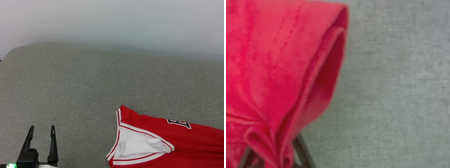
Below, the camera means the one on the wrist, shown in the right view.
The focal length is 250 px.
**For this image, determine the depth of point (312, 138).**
12.7 centimetres

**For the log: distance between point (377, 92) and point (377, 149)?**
3.0 centimetres

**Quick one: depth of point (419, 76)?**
14.5 centimetres

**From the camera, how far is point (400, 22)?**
14.5 centimetres

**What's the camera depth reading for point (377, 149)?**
13.7 centimetres

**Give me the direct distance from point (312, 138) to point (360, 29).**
6.0 centimetres

